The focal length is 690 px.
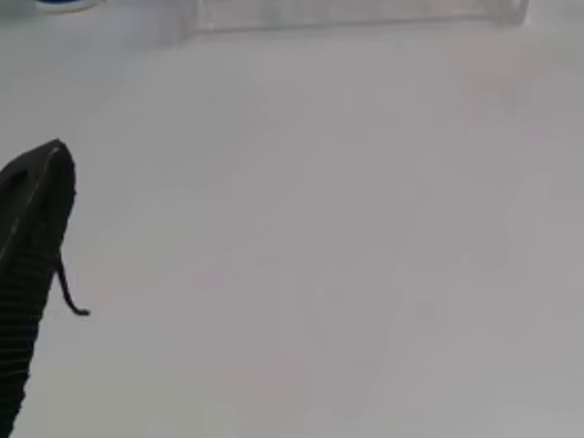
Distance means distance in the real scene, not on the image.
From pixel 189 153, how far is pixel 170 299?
4.06 inches

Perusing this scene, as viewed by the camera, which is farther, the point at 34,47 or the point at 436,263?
the point at 34,47

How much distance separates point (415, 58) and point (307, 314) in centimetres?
22.1

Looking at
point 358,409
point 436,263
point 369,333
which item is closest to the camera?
point 358,409

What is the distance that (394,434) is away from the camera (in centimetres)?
24.5

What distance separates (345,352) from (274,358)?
0.028 m

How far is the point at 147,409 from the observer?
0.835 ft

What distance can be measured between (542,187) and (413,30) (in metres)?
0.172

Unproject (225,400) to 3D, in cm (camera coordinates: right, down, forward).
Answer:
(-2.5, 6.8, 25.7)

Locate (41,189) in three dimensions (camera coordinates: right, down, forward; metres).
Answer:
(-0.038, -0.005, 0.103)

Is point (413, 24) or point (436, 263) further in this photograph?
point (413, 24)

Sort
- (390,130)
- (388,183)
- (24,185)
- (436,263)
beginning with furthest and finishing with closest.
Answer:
(390,130) > (388,183) > (436,263) > (24,185)

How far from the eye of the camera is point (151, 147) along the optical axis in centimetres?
37.6

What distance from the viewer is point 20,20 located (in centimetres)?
49.7

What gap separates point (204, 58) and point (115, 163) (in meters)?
0.118

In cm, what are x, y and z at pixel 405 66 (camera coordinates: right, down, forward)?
(7.1, -9.6, 43.0)

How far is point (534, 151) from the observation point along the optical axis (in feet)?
1.191

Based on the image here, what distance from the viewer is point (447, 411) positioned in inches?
9.90

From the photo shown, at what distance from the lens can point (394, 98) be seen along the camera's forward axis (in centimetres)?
40.3

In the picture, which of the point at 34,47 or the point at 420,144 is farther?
the point at 34,47

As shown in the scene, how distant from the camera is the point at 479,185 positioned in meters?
0.345

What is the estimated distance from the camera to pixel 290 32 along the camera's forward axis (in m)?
0.468

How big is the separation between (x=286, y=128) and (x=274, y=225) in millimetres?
81
